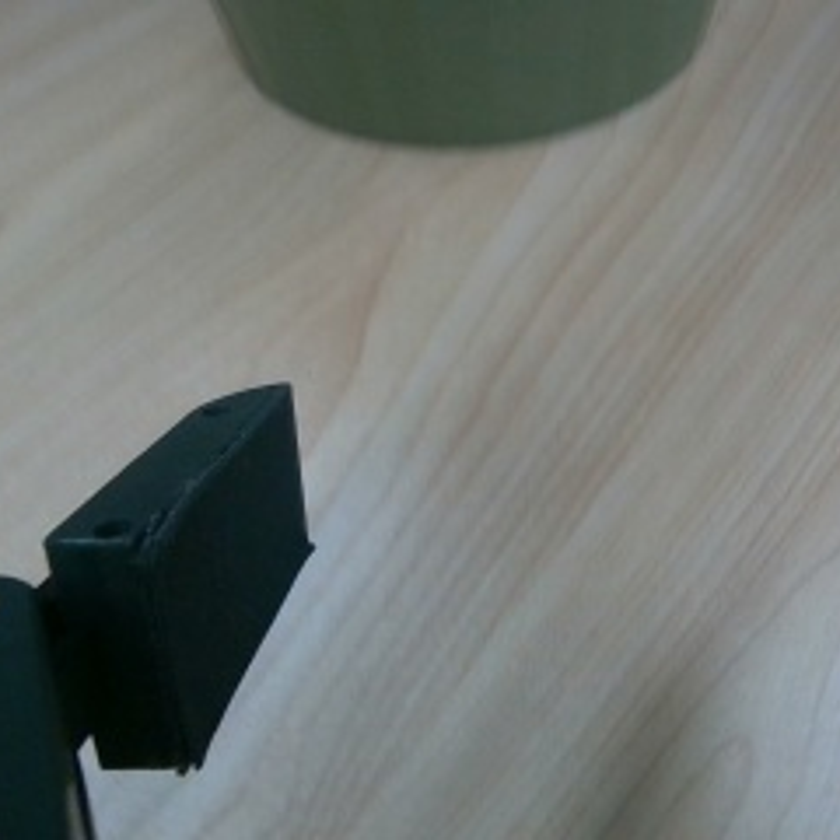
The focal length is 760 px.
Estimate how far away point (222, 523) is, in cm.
8.0
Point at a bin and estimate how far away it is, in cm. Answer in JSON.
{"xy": [463, 61], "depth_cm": 19.9}
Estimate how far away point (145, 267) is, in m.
0.20
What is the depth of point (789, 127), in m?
0.22
